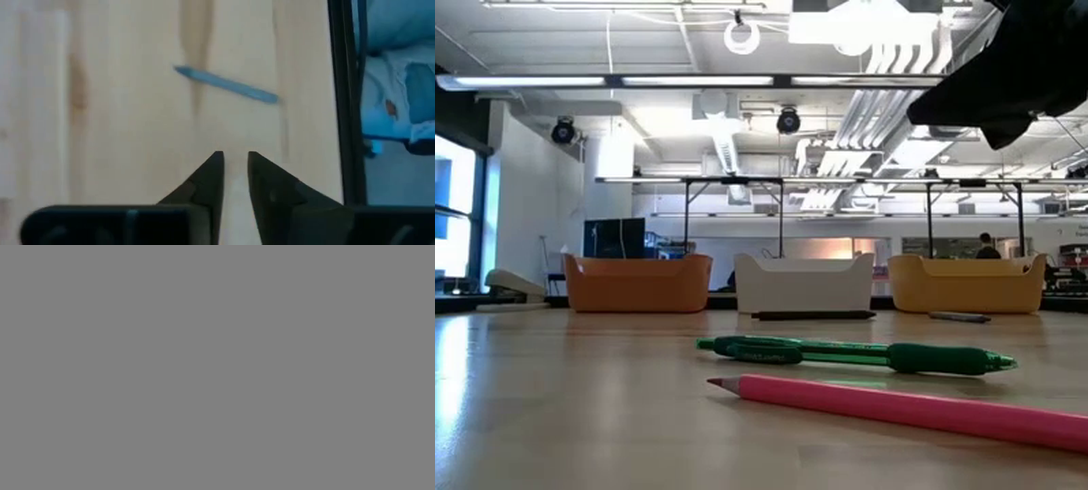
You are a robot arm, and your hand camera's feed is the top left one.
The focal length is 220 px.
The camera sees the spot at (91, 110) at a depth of 18.1 cm.
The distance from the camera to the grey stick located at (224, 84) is 18.7 cm.
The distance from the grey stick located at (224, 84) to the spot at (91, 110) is 11.2 cm.
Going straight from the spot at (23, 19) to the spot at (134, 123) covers 12.5 cm.
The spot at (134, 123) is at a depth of 18.2 cm.
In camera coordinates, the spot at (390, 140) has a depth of 19.6 cm.
